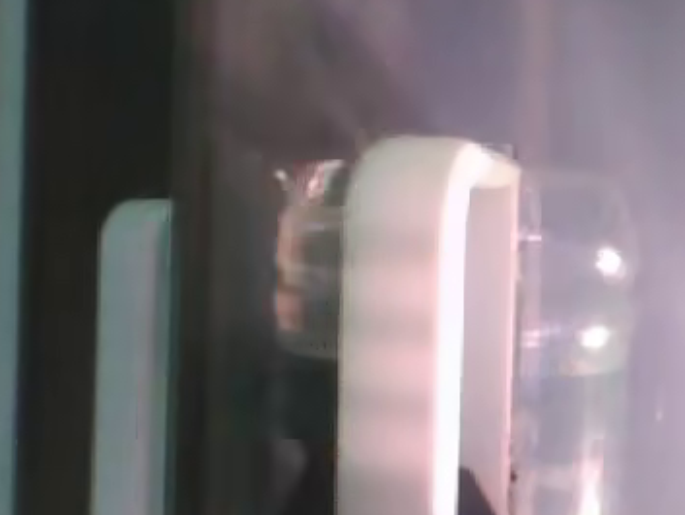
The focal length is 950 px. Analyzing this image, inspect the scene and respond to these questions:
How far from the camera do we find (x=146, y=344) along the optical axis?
20.4 centimetres

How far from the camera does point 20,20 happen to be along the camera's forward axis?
9.48 inches

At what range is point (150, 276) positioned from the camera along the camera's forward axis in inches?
8.09

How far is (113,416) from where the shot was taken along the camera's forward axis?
204 millimetres

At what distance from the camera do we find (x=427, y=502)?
3.62 inches

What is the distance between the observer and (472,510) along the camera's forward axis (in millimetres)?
100

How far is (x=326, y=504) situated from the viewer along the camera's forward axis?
101mm

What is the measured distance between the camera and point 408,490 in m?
0.092

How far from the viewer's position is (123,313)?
20.5 cm
